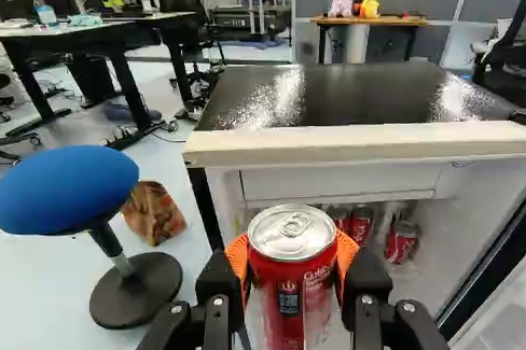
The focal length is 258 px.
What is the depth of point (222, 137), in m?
0.295
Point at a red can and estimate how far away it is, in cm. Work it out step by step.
Pixel: (288, 303)
Opposite edges: (256, 282), (331, 282)
Size in the image = 331 - 256 = 75 px
Actual size ≈ 4.7 cm
Depth = focal length × actual size / size in the image = 258 × 4.7 / 75 = 16.2 cm
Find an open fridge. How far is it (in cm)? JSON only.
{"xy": [366, 97], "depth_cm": 39.8}
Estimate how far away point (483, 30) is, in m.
2.603
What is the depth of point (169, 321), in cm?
11.5
